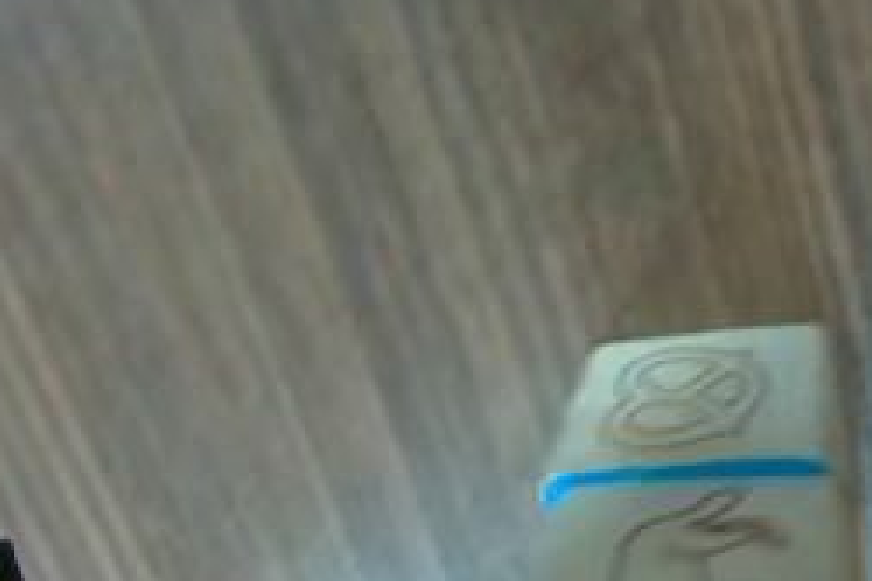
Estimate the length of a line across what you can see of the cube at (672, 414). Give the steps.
Physical size ≈ 2.9 cm
Opposite edges: (564, 426), (835, 396)
Size in pixels = √((835 − 564)² + (426 − 396)²) = 273 px
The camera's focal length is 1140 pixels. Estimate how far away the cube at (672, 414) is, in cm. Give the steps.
Depth = focal length × physical size ÷ size in pixels = 1140 × 2.9 ÷ 273 = 12.1 cm
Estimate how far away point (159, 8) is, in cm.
14.0
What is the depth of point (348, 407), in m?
0.15
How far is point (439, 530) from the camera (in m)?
0.16
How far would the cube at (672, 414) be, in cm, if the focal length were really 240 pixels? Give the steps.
Depth = focal length × physical size ÷ size in pixels = 240 × 2.9 ÷ 273 = 2.5 cm
